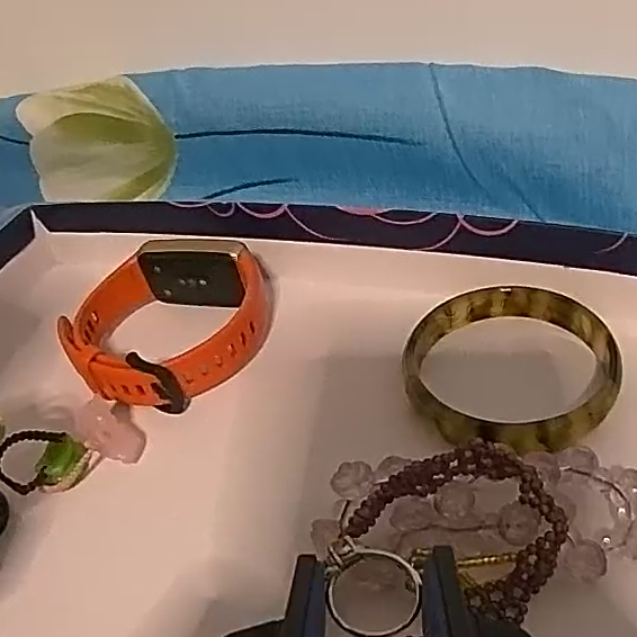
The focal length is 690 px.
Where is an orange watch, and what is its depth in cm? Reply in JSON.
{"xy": [186, 274], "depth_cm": 23.0}
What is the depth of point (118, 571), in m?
0.167
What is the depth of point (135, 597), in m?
0.161
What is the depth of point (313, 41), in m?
0.286
